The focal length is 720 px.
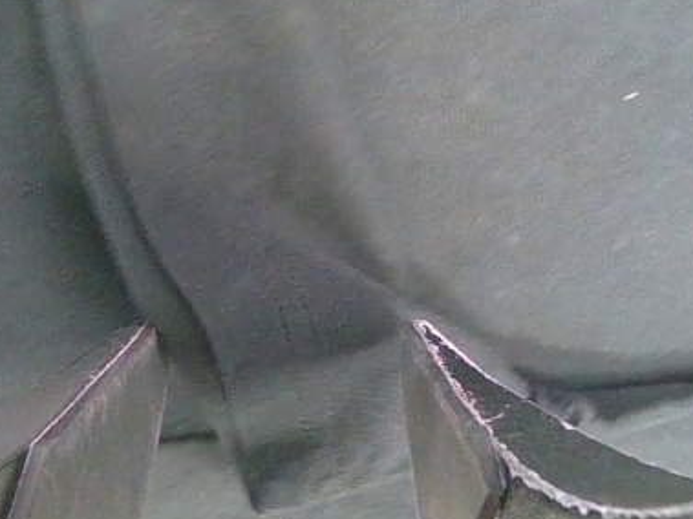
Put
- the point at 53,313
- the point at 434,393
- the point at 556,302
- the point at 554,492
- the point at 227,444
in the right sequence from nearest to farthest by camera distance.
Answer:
the point at 554,492 < the point at 434,393 < the point at 53,313 < the point at 227,444 < the point at 556,302

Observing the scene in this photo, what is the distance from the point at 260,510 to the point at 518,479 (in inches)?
4.93

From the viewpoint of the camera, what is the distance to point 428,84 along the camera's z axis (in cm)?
16.1

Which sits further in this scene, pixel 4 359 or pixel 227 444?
pixel 227 444

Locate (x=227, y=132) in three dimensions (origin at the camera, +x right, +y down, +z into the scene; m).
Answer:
(-0.025, -0.027, 0.148)

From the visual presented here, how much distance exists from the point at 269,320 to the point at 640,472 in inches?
3.84

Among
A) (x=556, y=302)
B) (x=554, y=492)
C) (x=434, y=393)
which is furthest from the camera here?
(x=556, y=302)

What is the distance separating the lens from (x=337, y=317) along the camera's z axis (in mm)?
167

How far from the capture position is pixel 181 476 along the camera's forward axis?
6.99 inches

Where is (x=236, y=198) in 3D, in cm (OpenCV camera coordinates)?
(-2.4, -1.3, 15.2)

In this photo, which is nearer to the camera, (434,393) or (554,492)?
(554,492)

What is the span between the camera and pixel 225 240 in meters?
0.15

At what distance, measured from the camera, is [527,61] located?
16.6 centimetres

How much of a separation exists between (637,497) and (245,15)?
4.46 inches

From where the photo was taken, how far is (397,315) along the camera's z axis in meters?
0.17

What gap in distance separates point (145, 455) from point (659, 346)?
161 millimetres

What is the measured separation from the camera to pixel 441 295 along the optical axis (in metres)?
0.19

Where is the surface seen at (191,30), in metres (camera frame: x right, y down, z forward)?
(-0.031, -0.046, 0.138)

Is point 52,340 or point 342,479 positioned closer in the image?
point 52,340

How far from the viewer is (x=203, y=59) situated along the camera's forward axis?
0.14 m

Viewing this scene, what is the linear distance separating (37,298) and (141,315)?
0.02 metres

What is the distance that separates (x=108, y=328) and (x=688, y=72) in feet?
0.51

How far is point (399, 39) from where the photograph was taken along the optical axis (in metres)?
0.15
